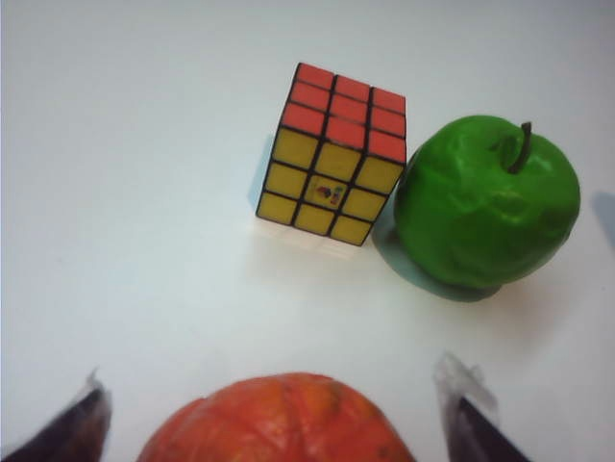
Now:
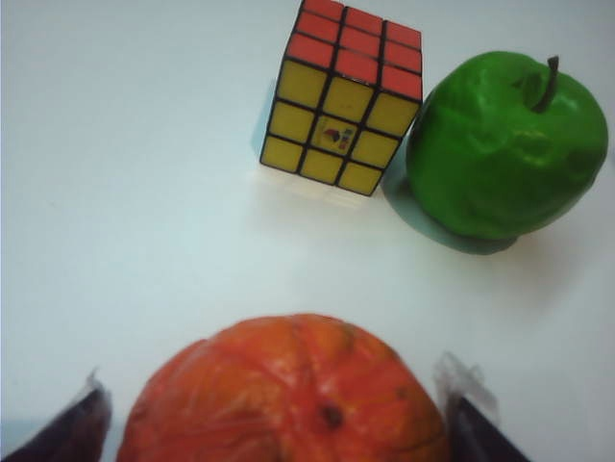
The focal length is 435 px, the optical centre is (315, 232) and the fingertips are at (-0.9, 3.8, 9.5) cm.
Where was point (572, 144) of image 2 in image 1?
[545, 204]
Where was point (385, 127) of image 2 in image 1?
[373, 185]
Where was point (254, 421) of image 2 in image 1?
out of view
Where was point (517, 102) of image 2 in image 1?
[493, 164]
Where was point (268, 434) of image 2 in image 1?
out of view
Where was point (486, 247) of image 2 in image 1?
[472, 295]
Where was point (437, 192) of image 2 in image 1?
[423, 245]
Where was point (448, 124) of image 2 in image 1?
[430, 184]
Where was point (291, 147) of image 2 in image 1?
[286, 202]
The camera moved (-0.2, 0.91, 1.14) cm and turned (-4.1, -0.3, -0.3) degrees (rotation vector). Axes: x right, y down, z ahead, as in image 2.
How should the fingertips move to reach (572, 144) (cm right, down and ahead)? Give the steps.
Match in image 1: (545, 204)
Lens distortion: small
Corrected for the turn = (545, 204) rotated by (4.1, 0.3, 0.3) degrees = (550, 174)
Shift in y = 174 - 144 = 30 px
Pixels from centre = 174 - 232 = -58 px
Depth = (focal length × move down - pixels from centre × move ahead) / shift = (435 × 0.91 - (-58) × 1.14) / 30 = (395.85 - (-66.12)) / 30 = 461.97 / 30 = 15.4 cm
Right of the camera = (x - centre x) × depth / focal length = (572 - 315) × 15.4 / 435 = 9.1 cm
Down from the camera = (y - centre y) × depth / focal length = (144 - 232) × 15.4 / 435 = -3.1 cm
Offset = (right, down, depth) - fingertips = (9.1, -3.1, 15.4) - (-0.9, 3.8, 9.5) = (10.0, -6.9, 5.9) cm
Would closing now pinch that exact spot? no
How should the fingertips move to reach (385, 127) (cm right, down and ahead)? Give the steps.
Match in image 1: (373, 185)
Lens distortion: small
Corrected for the turn = (373, 185) rotated by (4.1, 0.3, 0.3) degrees = (376, 153)
Shift in y = 153 - 127 = 26 px
Pixels from centre = 153 - 232 = -79 px
Depth = (focal length × move down - pixels from centre × move ahead) / shift = (435 × 0.91 - (-79) × 1.14) / 26 = (395.85 - (-90.06)) / 26 = 485.91 / 26 = 18.7 cm
Right of the camera = (x - centre x) × depth / focal length = (385 - 315) × 18.7 / 435 = 3.0 cm
Down from the camera = (y - centre y) × depth / focal length = (127 - 232) × 18.7 / 435 = -4.5 cm
Offset = (right, down, depth) - fingertips = (3.0, -4.5, 18.7) - (-0.9, 3.8, 9.5) = (3.9, -8.3, 9.2) cm
Would closing now pinch that exact spot? no
